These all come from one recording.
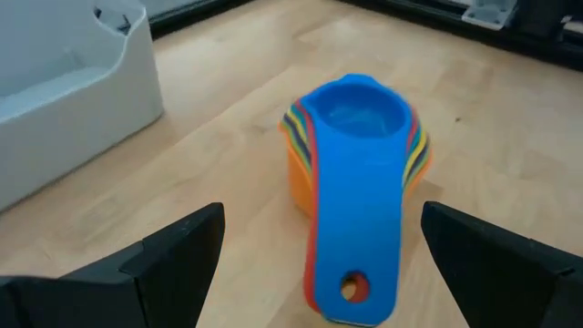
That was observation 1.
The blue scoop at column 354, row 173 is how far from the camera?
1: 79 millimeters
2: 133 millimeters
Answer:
2
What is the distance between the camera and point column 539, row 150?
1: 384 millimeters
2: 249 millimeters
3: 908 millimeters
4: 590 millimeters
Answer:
2
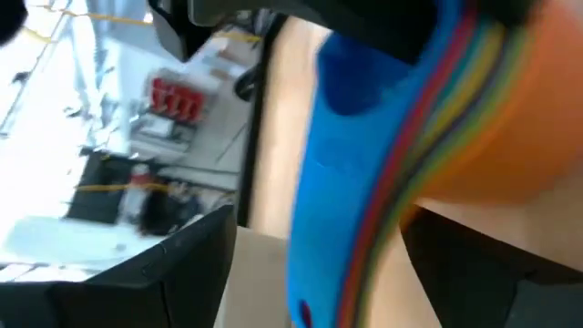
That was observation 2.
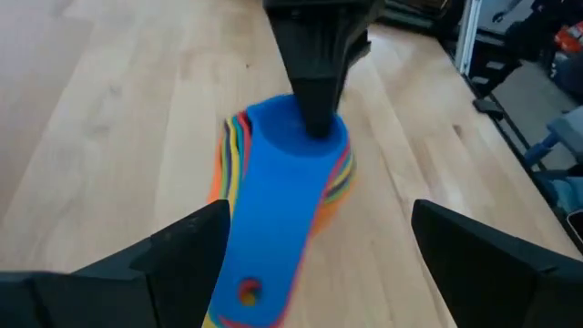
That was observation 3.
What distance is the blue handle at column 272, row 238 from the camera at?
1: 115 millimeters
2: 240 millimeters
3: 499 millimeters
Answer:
1
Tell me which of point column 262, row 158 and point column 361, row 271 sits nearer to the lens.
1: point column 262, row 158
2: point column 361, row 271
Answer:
1
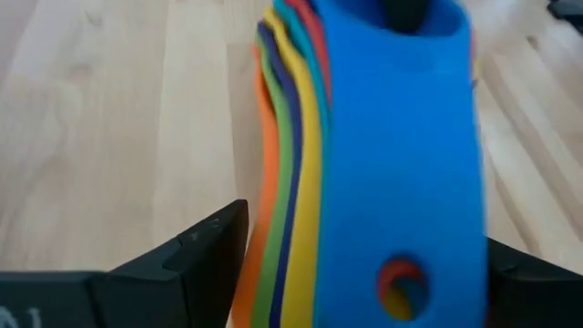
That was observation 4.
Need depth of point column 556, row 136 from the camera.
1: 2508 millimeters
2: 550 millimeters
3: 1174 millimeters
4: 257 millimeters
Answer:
4
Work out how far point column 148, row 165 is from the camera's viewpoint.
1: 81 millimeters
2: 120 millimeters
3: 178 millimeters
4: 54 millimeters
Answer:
3
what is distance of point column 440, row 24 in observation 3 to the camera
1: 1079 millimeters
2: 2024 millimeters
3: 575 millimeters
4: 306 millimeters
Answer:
3
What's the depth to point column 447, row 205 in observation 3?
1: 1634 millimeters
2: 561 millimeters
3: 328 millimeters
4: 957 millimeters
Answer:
3
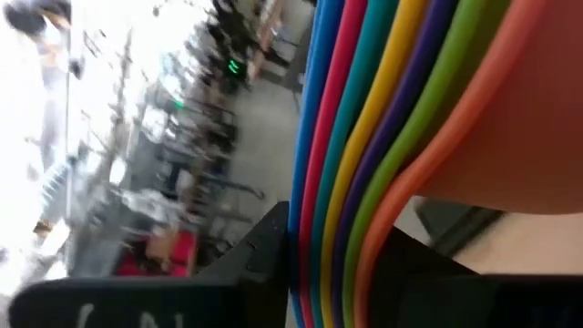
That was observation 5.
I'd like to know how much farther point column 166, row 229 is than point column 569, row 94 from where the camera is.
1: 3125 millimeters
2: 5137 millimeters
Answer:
1
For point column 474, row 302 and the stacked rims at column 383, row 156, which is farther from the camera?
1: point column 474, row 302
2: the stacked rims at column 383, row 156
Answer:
2
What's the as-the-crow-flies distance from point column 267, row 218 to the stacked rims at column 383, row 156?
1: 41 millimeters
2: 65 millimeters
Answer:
1
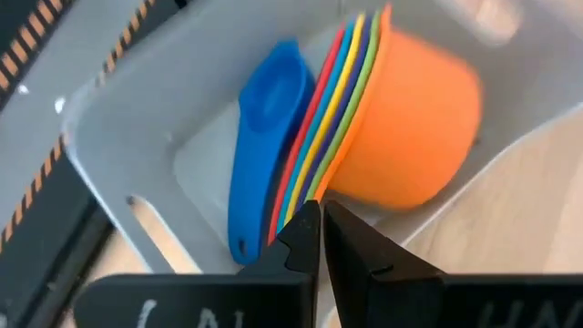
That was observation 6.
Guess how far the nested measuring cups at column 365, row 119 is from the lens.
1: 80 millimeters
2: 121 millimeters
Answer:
2
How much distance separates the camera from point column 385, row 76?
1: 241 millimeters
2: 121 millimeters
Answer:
2
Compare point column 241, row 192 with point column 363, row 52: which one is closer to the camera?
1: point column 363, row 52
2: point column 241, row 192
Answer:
1
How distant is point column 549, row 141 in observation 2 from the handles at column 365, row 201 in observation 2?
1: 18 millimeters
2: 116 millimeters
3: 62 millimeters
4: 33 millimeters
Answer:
3
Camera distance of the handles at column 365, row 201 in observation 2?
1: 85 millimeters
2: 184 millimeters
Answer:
1
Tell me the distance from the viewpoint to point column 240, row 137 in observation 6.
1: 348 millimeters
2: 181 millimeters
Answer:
2
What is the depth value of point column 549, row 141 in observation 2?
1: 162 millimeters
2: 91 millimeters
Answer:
2
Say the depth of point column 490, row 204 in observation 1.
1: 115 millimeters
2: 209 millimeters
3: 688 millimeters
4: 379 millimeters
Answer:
2
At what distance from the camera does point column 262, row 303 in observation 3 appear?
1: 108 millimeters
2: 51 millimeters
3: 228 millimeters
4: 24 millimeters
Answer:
1
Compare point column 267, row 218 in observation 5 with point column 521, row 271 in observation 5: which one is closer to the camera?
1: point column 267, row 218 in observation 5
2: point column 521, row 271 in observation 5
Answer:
1
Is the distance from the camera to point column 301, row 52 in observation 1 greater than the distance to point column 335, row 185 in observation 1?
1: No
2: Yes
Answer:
2
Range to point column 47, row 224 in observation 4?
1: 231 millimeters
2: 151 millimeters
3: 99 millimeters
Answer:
2
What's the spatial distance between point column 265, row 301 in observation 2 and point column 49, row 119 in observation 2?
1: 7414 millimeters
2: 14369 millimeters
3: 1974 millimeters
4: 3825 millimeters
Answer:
4
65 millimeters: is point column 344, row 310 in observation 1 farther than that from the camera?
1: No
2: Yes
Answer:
2
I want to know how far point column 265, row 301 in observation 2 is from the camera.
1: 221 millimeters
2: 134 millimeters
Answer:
1
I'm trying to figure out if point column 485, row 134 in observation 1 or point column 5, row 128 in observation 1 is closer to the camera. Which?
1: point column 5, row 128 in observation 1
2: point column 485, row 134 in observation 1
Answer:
1
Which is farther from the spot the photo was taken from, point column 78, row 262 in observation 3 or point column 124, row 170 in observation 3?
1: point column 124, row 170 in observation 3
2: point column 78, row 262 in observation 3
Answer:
1
